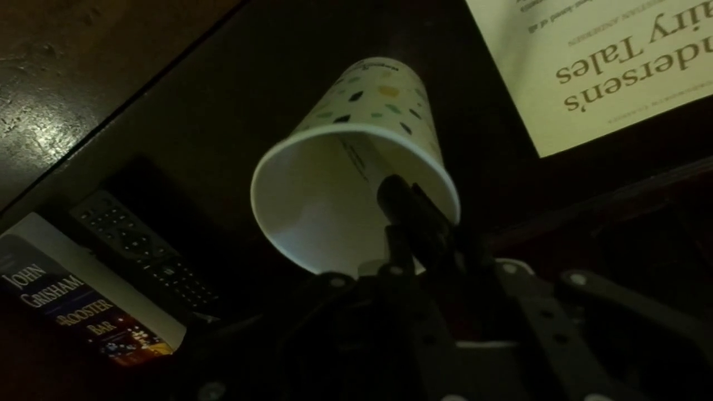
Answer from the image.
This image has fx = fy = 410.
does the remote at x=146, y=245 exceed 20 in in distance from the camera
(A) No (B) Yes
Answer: A
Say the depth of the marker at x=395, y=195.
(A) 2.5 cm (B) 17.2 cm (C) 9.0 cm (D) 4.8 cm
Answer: B
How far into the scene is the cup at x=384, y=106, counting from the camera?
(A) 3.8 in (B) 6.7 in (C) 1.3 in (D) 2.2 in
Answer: B
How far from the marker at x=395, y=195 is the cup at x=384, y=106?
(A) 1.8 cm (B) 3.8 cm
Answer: B
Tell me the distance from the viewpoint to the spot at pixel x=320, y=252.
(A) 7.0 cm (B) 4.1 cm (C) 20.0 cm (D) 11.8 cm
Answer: C
